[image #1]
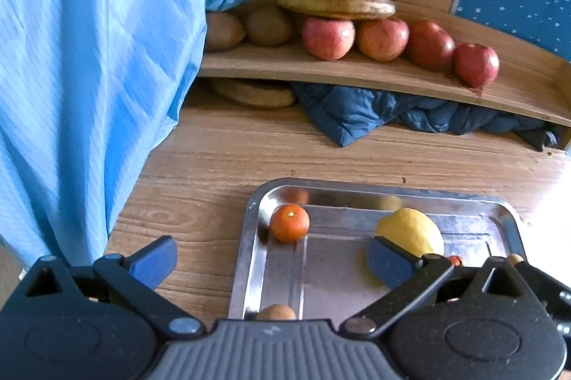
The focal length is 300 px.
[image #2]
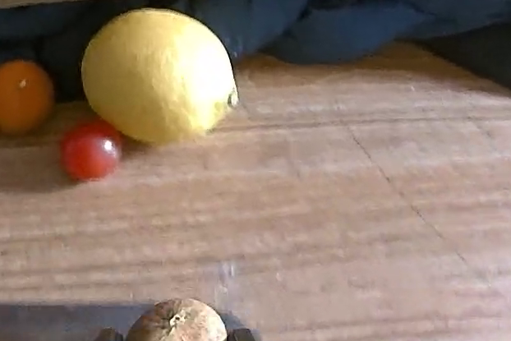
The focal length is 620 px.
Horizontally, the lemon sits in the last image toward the left.
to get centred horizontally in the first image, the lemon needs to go left.
